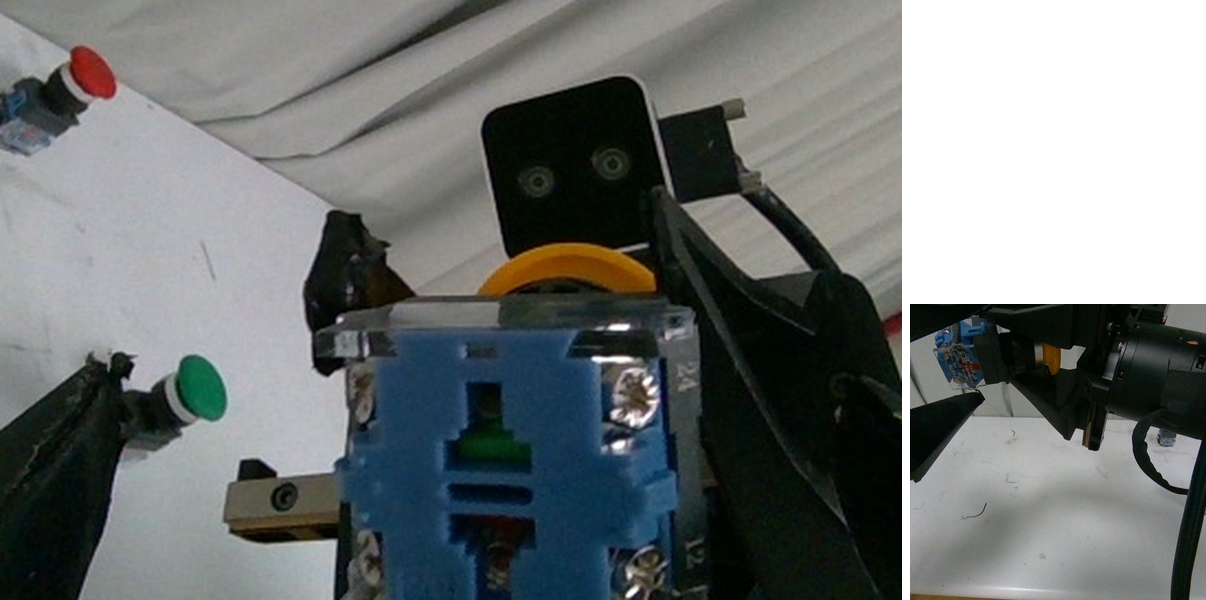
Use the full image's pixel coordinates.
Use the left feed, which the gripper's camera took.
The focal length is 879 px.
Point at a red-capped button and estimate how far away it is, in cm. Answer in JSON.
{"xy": [86, 75], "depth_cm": 52.9}
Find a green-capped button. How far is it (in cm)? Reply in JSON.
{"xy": [198, 386], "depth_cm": 46.2}
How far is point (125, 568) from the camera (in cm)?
45.4
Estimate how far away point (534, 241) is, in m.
0.224
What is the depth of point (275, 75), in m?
0.772
